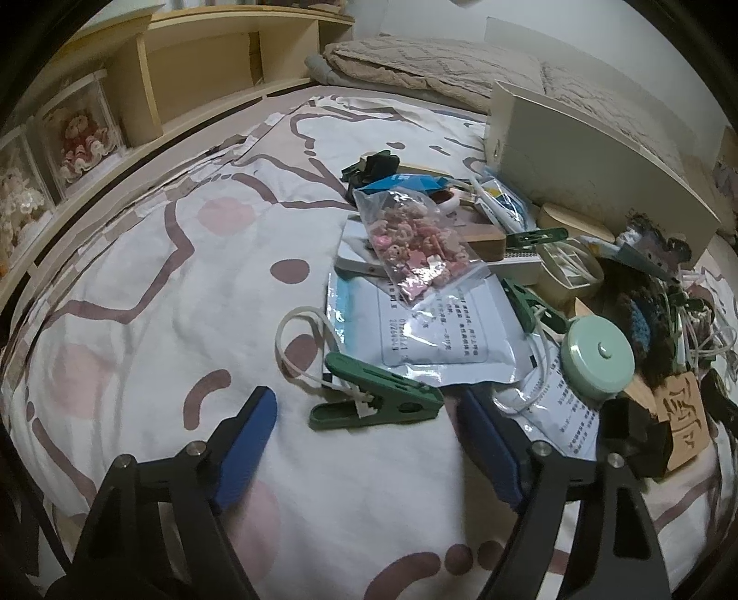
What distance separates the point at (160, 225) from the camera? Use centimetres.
Somewhere near 17.4cm.
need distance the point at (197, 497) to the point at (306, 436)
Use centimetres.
Looks like 5.3cm.
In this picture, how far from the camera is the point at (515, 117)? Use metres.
Roughly 0.167m from the viewpoint.
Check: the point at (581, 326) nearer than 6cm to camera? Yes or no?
no
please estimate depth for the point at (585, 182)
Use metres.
0.180m from the camera.
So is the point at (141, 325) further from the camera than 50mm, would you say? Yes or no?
yes
